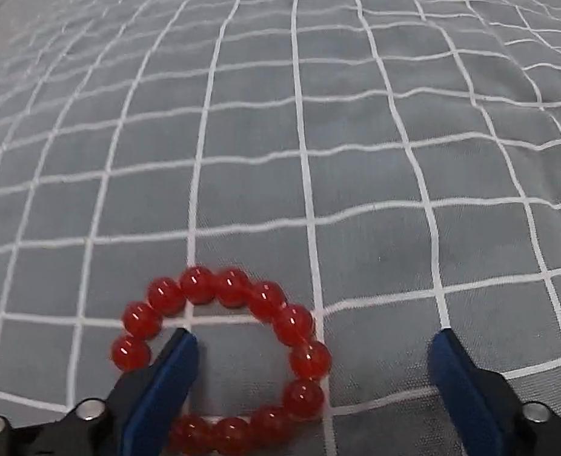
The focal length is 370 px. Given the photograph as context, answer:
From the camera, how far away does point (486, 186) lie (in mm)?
146

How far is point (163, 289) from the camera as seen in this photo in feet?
0.441

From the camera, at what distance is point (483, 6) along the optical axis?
0.245 meters

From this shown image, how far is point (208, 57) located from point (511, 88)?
184 millimetres

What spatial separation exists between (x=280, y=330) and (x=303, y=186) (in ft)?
0.203

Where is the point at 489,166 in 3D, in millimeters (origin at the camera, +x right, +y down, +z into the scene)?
(95, -29, 151)

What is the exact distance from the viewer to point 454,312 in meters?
0.122

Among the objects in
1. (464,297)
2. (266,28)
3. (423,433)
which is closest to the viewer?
(423,433)

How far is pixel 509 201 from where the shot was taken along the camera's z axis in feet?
0.465

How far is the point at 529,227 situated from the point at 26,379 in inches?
8.82

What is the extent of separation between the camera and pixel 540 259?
0.416ft

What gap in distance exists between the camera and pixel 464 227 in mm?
138

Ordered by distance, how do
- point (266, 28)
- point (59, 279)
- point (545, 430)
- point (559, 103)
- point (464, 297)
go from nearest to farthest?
point (545, 430) → point (464, 297) → point (59, 279) → point (559, 103) → point (266, 28)

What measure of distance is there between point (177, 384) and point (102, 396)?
0.048m

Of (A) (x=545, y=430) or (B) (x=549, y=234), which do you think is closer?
(A) (x=545, y=430)

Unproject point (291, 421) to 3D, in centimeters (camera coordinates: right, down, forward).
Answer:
(0.2, 6.1, 10.7)

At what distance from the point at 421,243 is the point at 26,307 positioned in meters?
0.173

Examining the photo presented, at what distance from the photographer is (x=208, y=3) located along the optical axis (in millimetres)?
273

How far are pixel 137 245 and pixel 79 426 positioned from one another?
0.305ft

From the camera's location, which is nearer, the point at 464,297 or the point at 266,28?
the point at 464,297

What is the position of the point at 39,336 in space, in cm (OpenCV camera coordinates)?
(-10.5, 4.5, 13.1)

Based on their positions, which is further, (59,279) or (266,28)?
(266,28)

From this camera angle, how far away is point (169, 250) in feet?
0.482
